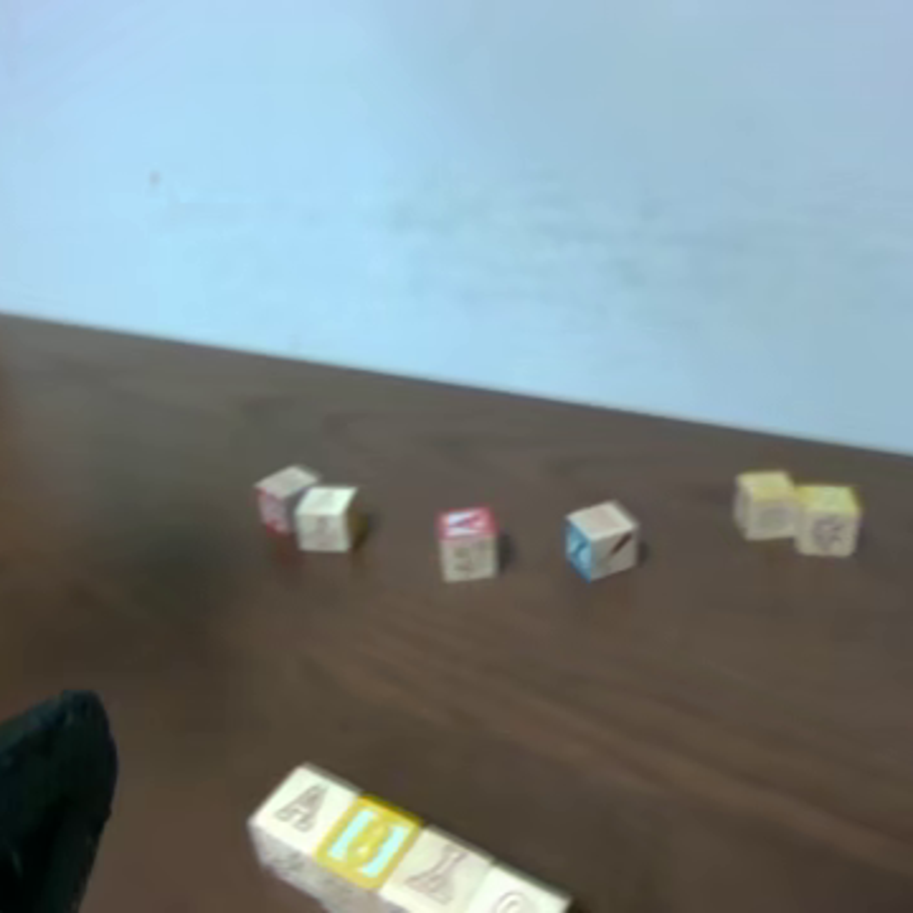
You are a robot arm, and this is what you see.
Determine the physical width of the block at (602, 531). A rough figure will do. 43 mm.
